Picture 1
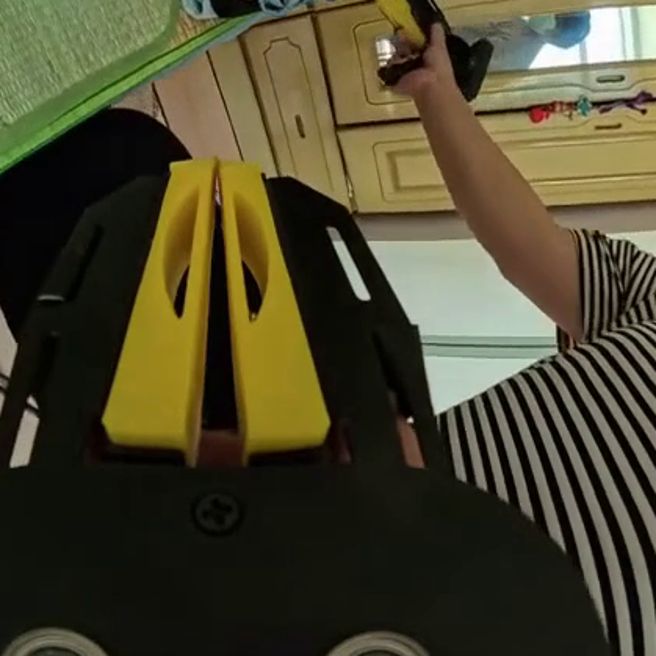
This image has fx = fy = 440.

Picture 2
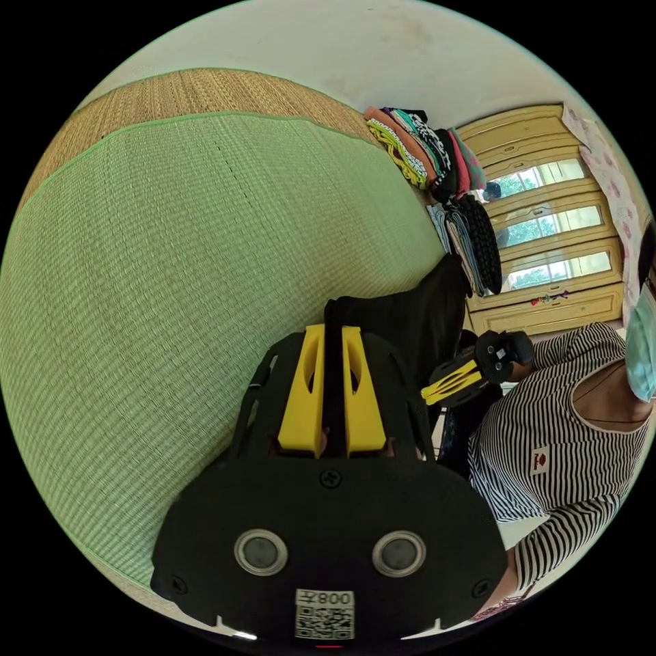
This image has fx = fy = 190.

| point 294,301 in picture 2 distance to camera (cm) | 23.5 |
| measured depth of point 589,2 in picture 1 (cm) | 88.2 |
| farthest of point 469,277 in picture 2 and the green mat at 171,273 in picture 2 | point 469,277 in picture 2 |
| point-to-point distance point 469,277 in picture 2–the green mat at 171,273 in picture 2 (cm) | 103.9 |
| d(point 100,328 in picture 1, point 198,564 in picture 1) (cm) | 4.5 |
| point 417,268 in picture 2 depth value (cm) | 50.8 |
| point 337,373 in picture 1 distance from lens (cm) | 7.9 |
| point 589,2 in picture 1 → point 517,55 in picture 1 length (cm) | 27.1 |
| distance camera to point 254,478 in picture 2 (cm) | 4.6 |
